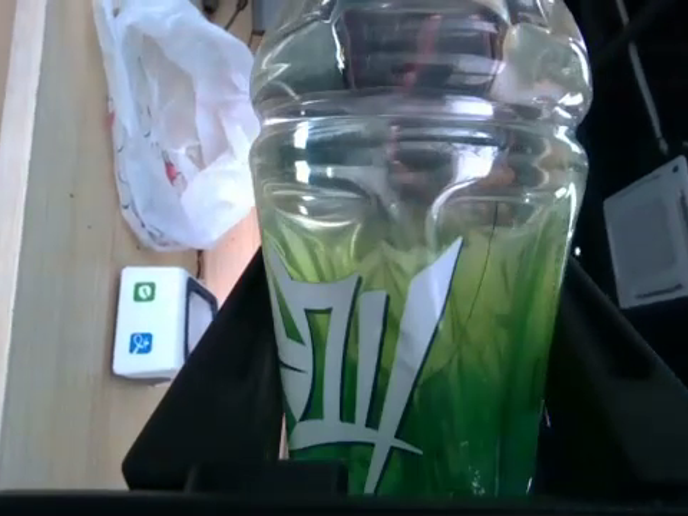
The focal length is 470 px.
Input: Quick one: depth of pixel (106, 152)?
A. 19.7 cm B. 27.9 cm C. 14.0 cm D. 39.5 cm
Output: D
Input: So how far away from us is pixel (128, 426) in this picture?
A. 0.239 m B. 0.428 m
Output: B
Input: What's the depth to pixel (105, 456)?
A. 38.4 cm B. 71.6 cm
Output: A
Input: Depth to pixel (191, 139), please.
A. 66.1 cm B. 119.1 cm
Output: A
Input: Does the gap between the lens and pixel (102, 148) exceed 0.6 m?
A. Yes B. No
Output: B
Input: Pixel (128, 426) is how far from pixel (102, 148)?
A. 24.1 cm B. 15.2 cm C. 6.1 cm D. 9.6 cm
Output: A
